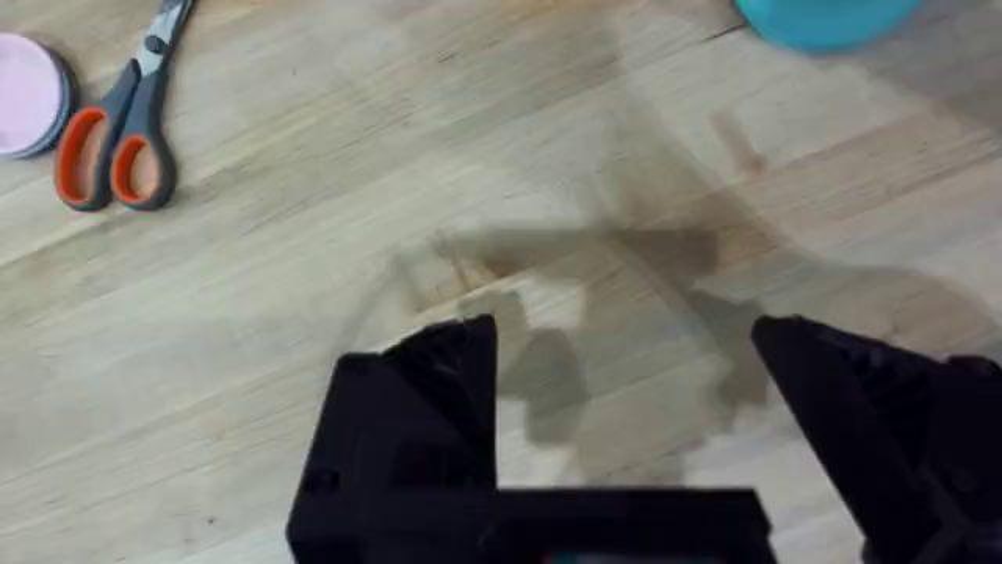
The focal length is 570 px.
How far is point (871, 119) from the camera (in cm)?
34.9
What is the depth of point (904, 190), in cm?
34.6
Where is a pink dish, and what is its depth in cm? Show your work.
Pixel: (28, 94)
Endpoints: (40, 44), (40, 152)
Size in the image = 152 − 44 = 108 px
Actual size ≈ 7.0 cm
Distance from the camera = focal length × actual size ÷ size in the image = 570 × 7.0 ÷ 108 = 36.9 cm
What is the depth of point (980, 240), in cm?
34.2
